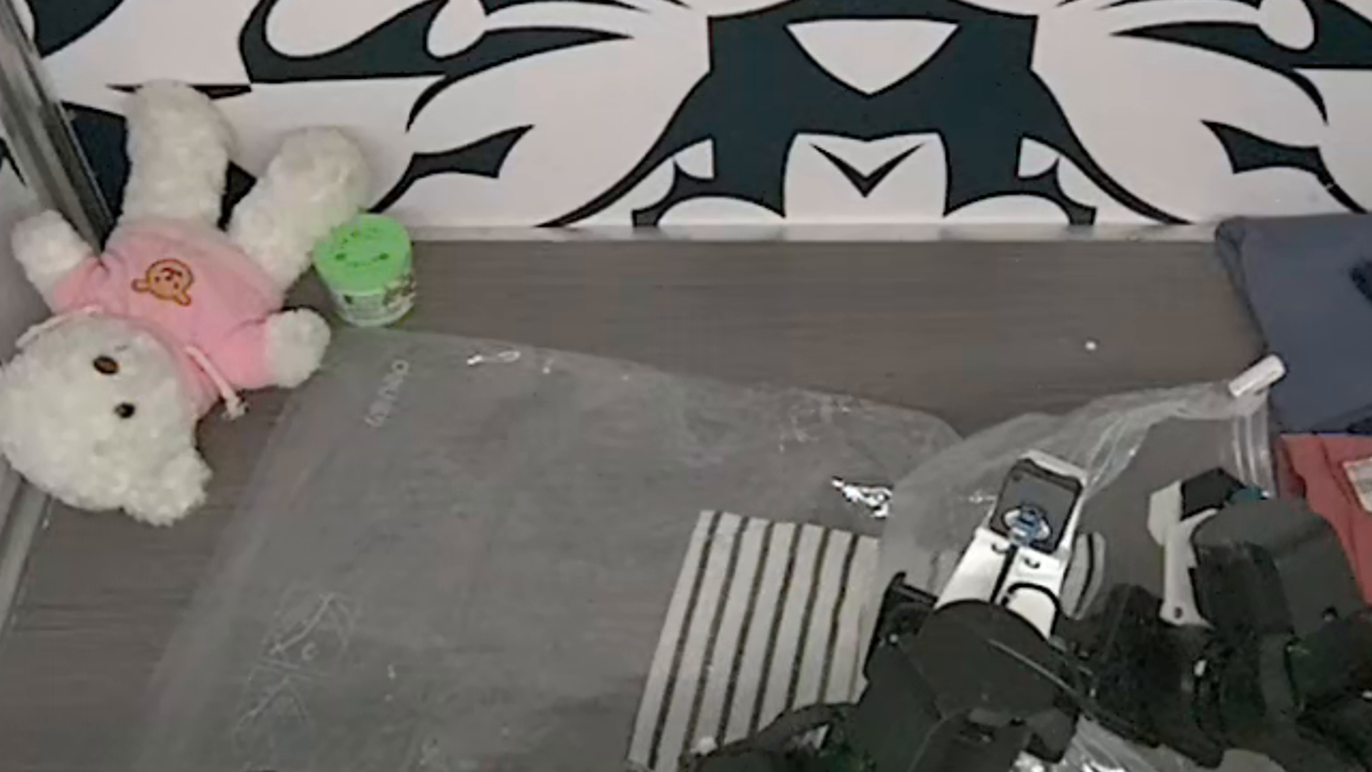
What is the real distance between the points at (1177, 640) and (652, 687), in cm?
32.6
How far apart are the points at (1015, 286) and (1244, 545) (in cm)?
49.1
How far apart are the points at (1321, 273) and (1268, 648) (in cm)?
52.4
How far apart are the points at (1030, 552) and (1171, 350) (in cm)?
50.9
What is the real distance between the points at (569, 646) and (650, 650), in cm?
5.0
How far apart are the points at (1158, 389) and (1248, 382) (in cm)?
5.3
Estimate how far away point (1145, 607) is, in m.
0.822
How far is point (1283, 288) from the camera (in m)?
1.164
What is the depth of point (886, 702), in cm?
61.0
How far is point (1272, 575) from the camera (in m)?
0.712
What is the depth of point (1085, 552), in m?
0.969
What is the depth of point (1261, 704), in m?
0.723
